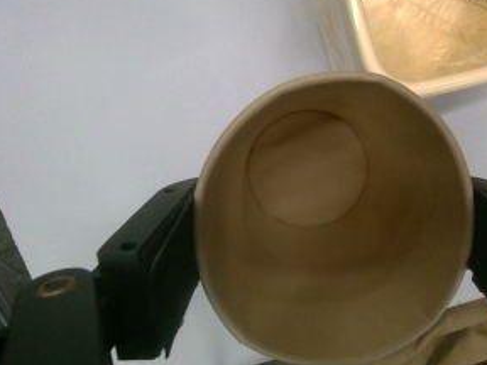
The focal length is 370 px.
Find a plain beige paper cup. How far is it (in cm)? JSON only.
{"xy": [333, 190], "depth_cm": 16.2}
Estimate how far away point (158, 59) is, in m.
0.31
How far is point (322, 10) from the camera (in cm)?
27.1
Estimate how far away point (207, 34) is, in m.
0.31
